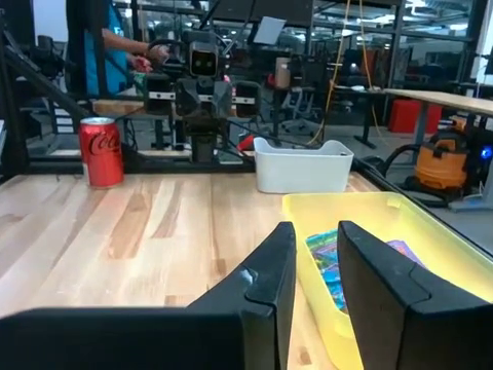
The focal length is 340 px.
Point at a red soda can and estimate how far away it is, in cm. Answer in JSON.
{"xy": [99, 128], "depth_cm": 57.3}
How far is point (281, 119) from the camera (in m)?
4.38
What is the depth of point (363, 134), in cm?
473.5
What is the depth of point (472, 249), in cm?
37.1
